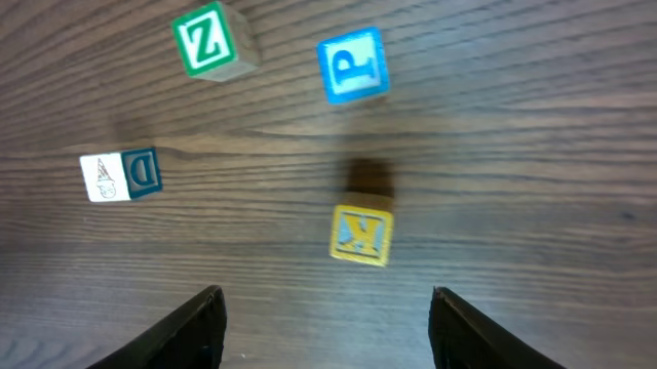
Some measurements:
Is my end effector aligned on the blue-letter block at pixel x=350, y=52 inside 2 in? No
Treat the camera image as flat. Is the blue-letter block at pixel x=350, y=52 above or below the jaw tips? Above
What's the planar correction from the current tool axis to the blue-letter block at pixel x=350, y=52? 11 mm to the right, 62 mm up
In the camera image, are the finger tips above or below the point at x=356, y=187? Below
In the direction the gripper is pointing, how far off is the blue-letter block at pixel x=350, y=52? 92 mm
